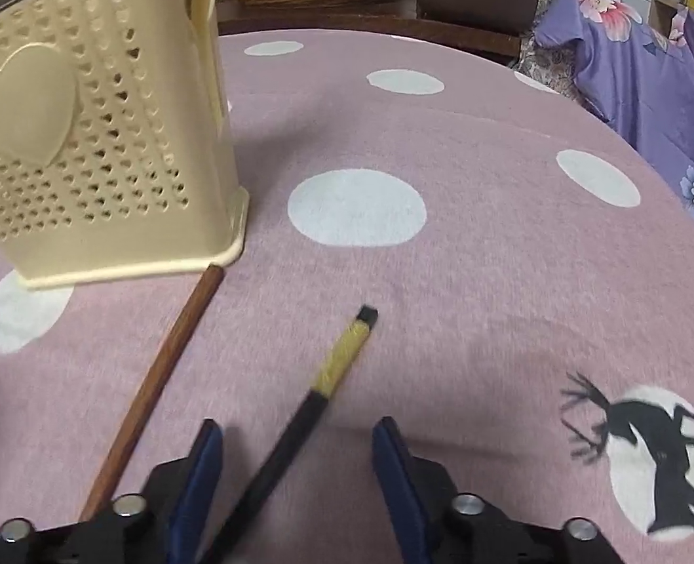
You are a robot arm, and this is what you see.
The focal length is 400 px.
[INFO] pixel (304, 36) depth: 0.463 m
[INFO] measured depth of pixel (5, 312): 0.158 m
[INFO] sensor-to-pixel (221, 483) distance: 0.113 m
[INFO] depth to pixel (217, 224): 0.164 m
